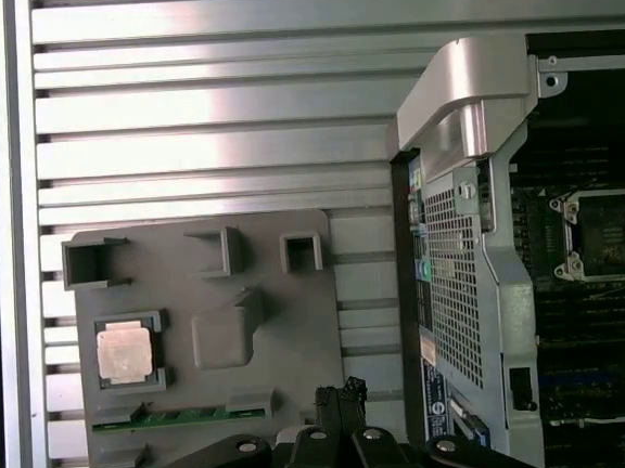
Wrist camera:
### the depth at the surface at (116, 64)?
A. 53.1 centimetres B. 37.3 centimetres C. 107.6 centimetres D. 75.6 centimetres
B. 37.3 centimetres

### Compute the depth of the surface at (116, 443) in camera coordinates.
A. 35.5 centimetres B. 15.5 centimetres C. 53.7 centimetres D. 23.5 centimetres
A. 35.5 centimetres

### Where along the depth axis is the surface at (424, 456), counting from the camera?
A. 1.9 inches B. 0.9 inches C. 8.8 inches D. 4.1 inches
D. 4.1 inches

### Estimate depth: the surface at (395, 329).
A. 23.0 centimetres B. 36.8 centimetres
B. 36.8 centimetres

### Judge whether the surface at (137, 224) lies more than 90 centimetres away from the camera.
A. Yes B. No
B. No

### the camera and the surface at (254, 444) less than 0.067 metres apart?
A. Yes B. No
B. No

